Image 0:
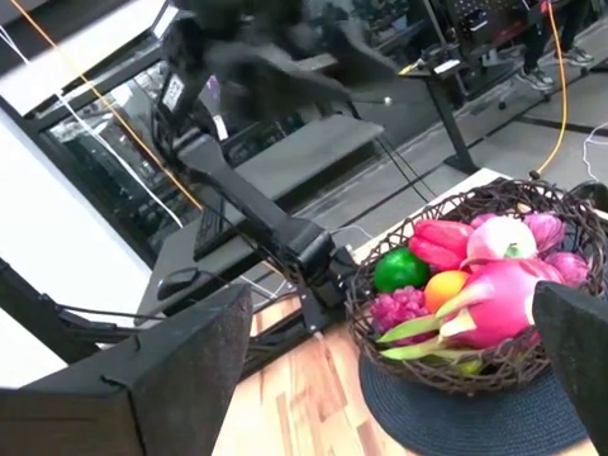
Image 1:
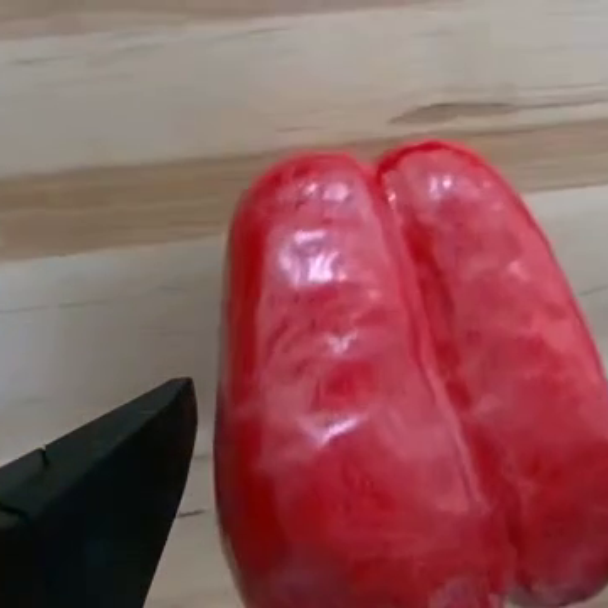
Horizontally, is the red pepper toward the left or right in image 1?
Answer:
Right
